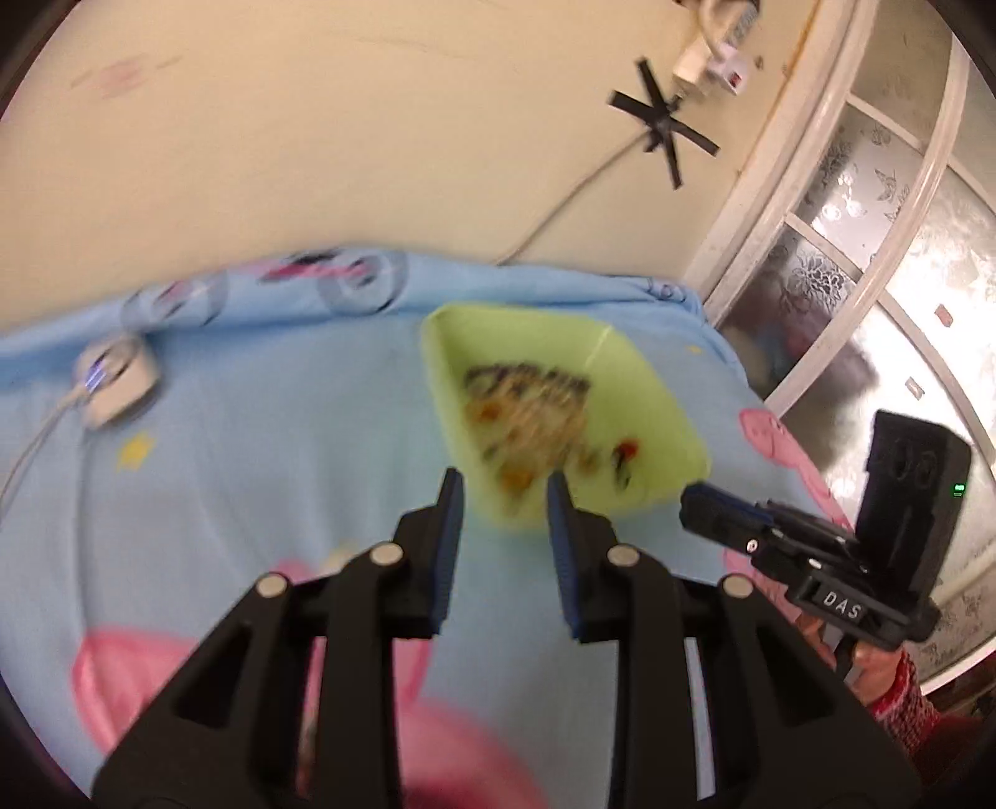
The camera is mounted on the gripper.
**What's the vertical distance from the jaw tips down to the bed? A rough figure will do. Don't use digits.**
eighty-eight millimetres

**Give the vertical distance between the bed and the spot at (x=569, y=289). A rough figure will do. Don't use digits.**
twenty-three millimetres

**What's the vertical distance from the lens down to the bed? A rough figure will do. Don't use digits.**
one hundred ninety-nine millimetres

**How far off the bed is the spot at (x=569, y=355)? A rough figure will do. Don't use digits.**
eighteen millimetres

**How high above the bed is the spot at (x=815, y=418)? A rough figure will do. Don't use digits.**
seventeen millimetres

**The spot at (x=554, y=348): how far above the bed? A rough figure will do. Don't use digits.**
twenty-three millimetres

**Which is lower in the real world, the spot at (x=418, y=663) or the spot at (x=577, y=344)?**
the spot at (x=418, y=663)

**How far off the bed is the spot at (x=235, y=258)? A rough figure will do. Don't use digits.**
forty-three millimetres

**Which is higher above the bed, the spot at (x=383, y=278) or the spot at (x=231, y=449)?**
the spot at (x=383, y=278)

